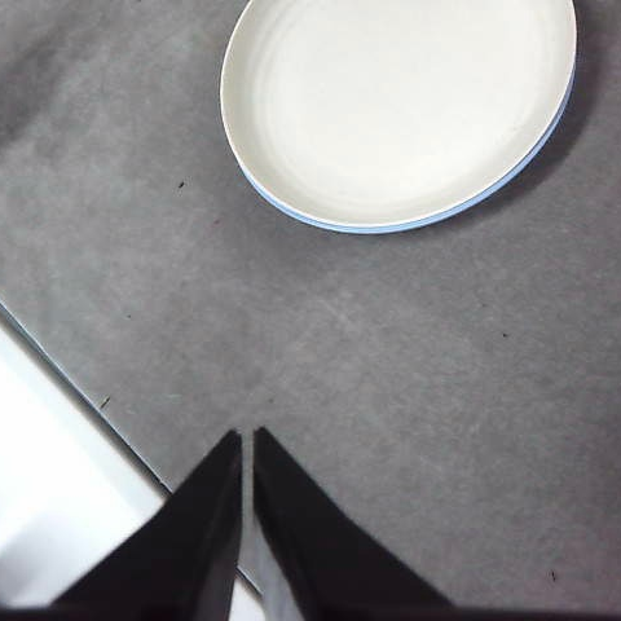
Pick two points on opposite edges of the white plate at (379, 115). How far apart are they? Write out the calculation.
Physical size ≈ 19.3 cm
Opposite edges: (223, 116), (559, 116)
Size in pixels = 559 − 223 = 336 px
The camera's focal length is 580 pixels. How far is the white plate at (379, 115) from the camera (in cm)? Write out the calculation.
Depth = focal length × physical size / size in pixels = 580 × 19.3 / 336 = 33.3 cm
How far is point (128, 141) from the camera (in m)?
0.433
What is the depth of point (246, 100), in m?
0.387
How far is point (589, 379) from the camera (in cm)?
28.4
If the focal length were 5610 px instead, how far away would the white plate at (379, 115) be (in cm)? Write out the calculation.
Depth = focal length × physical size / size in pixels = 5610 × 19.3 / 336 = 322.2 cm
